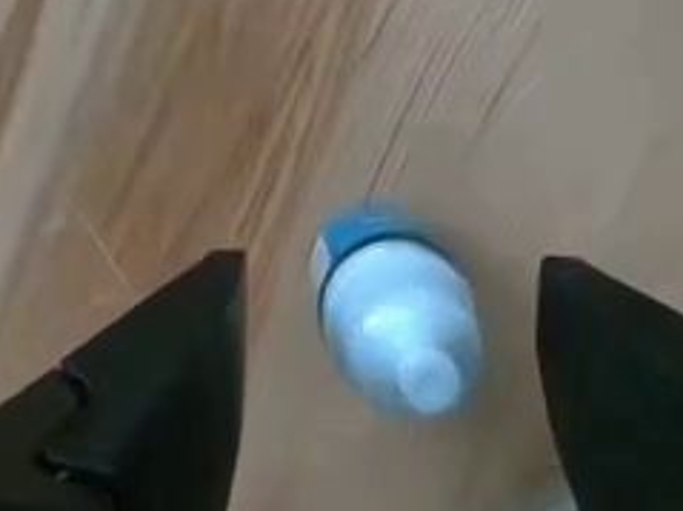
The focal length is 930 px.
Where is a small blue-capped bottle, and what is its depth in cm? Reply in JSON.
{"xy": [395, 304], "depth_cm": 9.5}
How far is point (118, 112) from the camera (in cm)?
13.2
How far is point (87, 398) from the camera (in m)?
0.069
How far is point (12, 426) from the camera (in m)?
0.064
